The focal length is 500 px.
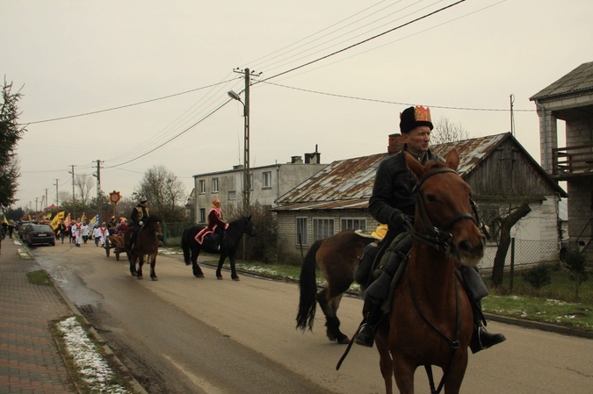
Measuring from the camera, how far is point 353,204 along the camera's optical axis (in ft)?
75.0

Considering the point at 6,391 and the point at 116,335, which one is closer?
the point at 6,391

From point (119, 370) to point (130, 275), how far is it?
12076mm

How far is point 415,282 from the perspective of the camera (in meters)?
3.79

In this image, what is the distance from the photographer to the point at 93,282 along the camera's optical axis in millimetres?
15800

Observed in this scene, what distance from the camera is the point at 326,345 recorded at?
7738 mm

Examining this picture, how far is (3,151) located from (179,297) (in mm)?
7024

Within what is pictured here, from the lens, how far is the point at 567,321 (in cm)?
885

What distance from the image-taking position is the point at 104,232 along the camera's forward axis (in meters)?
40.6

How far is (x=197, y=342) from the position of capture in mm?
7884

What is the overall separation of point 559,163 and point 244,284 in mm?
19597

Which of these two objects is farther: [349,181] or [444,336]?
[349,181]

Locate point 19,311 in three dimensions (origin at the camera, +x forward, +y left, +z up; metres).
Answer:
(10.21, 5.69, -2.35)

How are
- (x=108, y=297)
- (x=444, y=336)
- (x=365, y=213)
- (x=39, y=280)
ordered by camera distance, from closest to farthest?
(x=444, y=336), (x=108, y=297), (x=39, y=280), (x=365, y=213)

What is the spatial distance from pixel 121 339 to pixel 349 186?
788 inches

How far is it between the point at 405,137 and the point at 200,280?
516 inches

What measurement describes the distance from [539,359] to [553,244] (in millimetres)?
19122

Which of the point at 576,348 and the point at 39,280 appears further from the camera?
the point at 39,280

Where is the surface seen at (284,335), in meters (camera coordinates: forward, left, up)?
(8.36, 0.21, -2.35)

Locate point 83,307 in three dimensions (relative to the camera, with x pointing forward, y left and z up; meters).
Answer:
(11.37, 4.90, -2.54)

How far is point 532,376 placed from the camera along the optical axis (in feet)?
19.3

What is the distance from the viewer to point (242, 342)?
7868 mm

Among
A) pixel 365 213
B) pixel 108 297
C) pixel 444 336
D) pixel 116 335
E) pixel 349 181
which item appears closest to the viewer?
pixel 444 336
